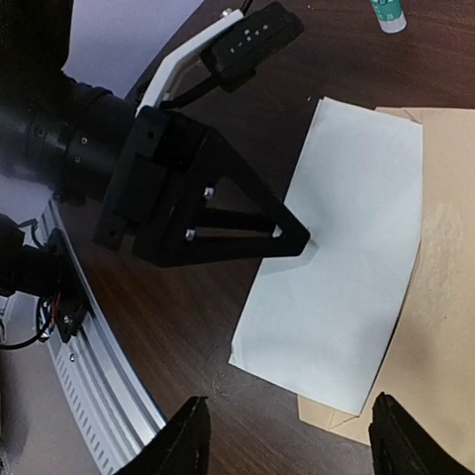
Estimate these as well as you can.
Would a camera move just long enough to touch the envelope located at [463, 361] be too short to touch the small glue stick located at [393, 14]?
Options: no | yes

yes

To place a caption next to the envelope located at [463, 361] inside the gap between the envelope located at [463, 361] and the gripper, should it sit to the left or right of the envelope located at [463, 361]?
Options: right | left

left

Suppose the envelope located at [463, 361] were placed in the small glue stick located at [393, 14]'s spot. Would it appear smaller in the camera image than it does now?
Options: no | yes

yes

